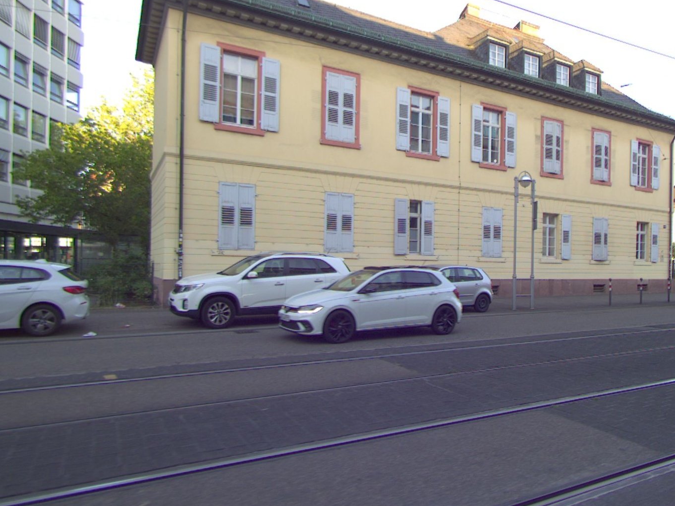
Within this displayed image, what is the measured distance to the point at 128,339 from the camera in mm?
9752

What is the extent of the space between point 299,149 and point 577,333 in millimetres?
10792

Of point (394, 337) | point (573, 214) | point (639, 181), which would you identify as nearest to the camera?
point (394, 337)

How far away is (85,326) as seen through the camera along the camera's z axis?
442 inches

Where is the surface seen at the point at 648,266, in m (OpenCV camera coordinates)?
(16.74, 0.68, 24.73)

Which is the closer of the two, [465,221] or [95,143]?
[465,221]

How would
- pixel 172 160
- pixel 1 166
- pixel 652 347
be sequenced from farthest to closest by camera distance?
1. pixel 1 166
2. pixel 172 160
3. pixel 652 347

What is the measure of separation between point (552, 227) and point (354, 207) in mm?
10395

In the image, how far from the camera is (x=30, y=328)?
10.4m

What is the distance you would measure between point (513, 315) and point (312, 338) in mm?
6624

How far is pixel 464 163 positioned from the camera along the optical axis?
19.7 meters

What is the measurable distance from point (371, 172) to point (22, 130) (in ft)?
96.4

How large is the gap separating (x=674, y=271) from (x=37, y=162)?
111ft

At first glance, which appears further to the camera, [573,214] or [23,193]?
[23,193]

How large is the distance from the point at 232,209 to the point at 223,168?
124 cm

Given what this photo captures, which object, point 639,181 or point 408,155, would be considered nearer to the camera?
point 408,155

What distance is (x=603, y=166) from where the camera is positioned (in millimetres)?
23118

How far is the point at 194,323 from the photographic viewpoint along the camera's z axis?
11.9 m

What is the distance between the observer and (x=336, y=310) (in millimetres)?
9625

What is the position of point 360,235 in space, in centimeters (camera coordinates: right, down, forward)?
(86, -60, 1775)

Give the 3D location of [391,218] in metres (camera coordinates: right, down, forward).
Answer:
(2.05, -1.25, 18.26)

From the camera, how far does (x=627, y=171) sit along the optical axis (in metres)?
23.9

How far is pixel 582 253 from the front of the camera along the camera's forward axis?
2261 cm
